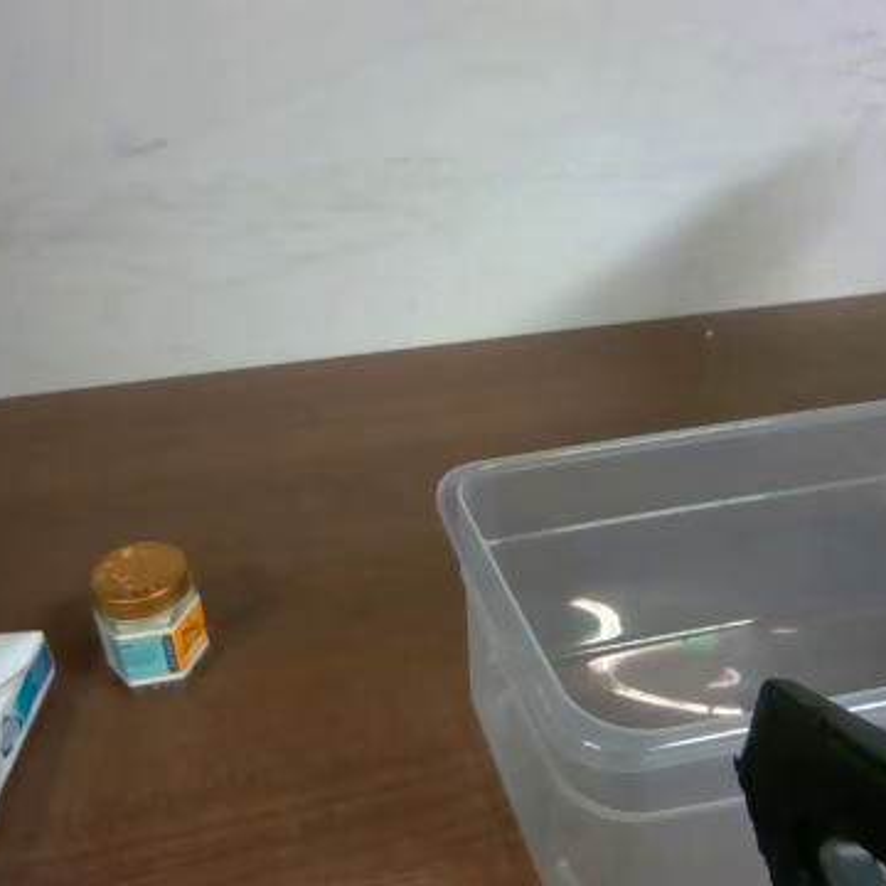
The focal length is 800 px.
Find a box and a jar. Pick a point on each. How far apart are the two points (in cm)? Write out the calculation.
Box: at (815, 550), depth ≈ 32.9 cm
Jar: at (148, 614), depth ≈ 31.8 cm
Difference across the image ≈ 27.4 cm
Depth difference = 32.9 − 31.8 = 1.1 cm
Straight-line distance = √(difference across the image² + depth difference²) = √(27.4² + 1.1²) = 27.4 cm
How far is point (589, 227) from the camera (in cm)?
62.2
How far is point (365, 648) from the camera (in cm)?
34.9
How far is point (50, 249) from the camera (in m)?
0.563
